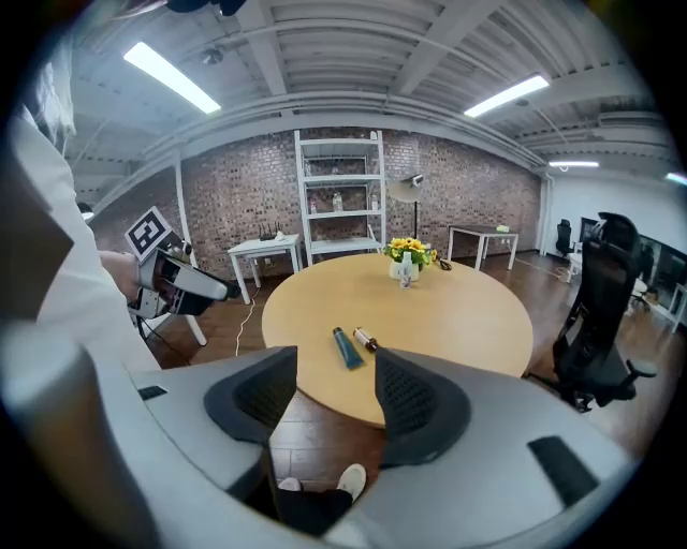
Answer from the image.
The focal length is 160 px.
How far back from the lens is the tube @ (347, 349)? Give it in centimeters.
33.5 centimeters
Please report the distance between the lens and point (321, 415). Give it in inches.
29.6 inches
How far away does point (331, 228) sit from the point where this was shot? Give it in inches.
100.1 inches
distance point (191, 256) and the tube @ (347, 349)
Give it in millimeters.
3286 millimeters
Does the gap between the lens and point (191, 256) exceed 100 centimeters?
yes
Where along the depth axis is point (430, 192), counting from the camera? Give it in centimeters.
251.4 centimeters
